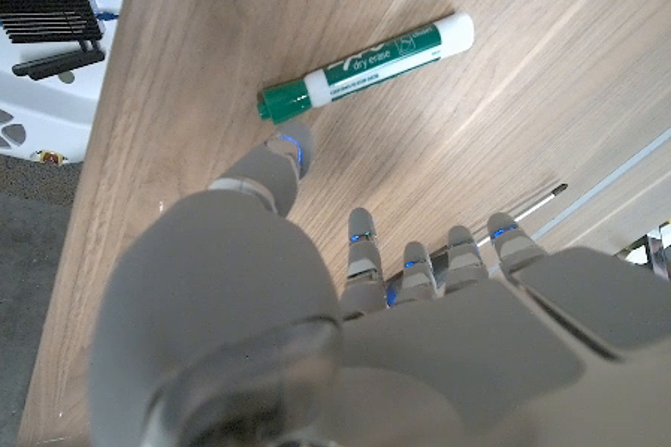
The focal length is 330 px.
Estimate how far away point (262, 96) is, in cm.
18.6
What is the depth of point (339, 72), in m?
0.174
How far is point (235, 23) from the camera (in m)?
0.157
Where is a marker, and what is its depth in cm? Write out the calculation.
Position in the image: (365, 68)
Edges: (257, 111), (473, 27)
Apparent size = √((473 − 257)² + (111 − 27)²) = 232 px
True size ≈ 12.3 cm
Distance from the camera = focal length × true size / apparent size = 330 × 12.3 / 232 = 17.5 cm
